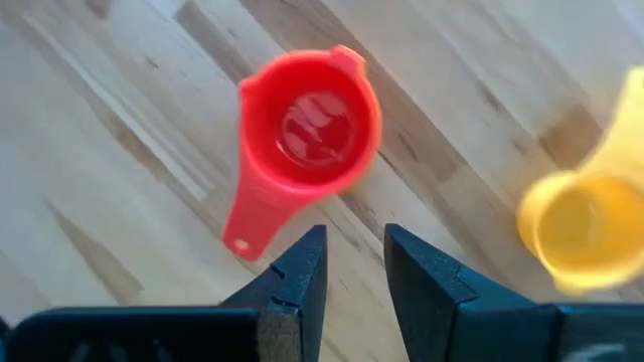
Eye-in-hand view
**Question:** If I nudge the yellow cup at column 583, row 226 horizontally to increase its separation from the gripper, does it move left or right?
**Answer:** right

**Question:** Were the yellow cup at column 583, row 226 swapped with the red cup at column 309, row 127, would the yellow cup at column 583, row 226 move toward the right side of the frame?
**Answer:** no

